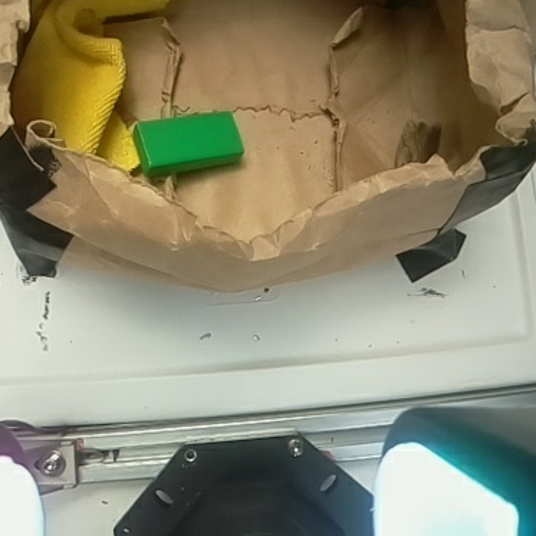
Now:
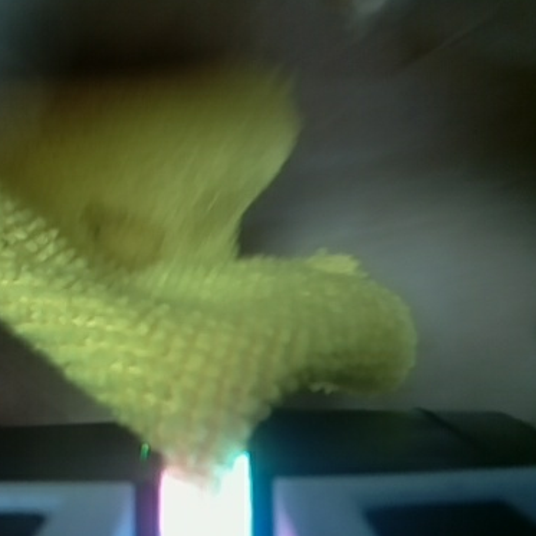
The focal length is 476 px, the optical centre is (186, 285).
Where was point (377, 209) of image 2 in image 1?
[253, 10]
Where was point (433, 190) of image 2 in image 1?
[277, 6]
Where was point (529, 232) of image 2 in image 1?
[316, 29]
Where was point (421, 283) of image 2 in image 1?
[268, 45]
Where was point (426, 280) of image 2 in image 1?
[270, 44]
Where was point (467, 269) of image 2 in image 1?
[288, 41]
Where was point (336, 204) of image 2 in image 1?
[236, 6]
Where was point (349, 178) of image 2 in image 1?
out of view
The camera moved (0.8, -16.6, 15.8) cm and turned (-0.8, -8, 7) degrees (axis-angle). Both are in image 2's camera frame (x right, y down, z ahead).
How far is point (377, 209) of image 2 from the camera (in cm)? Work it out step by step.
Same point in image 1: (253, 10)
Lens distortion: too large to triangulate
Estimated depth ≈ 13.2 cm
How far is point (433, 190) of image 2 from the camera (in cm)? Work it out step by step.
Same point in image 1: (277, 6)
Lens distortion: too large to triangulate
Estimated depth ≈ 12.9 cm
